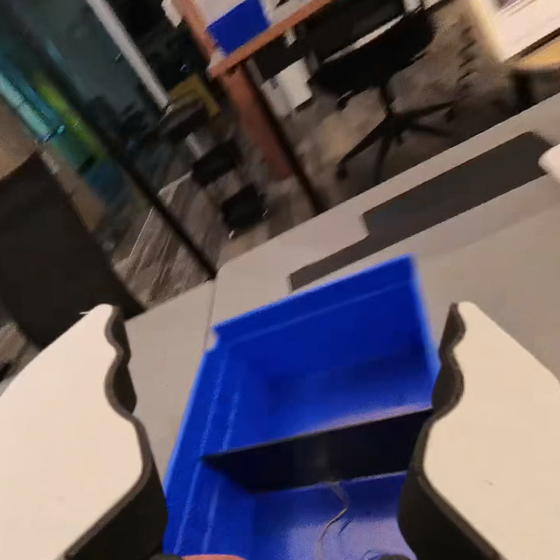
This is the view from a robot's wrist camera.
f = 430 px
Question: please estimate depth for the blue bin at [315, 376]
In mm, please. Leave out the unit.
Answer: 458

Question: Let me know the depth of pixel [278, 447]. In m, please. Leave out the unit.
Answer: 0.321

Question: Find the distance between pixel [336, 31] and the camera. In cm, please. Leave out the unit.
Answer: 172.6

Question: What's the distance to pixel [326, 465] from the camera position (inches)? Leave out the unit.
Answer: 13.2

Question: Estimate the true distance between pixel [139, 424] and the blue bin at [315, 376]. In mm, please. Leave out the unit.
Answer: 394

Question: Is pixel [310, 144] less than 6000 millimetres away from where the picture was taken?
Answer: yes

